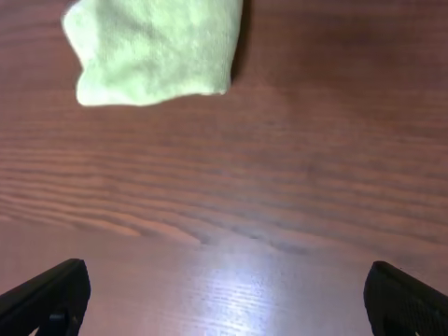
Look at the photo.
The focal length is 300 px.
the green cloth @ column 157, row 50 left-right relation to gripper: Left
tool tip to the green cloth @ column 157, row 50 along axis: 0.206 meters
Gripper-view vertical move to the green cloth @ column 157, row 50: Up
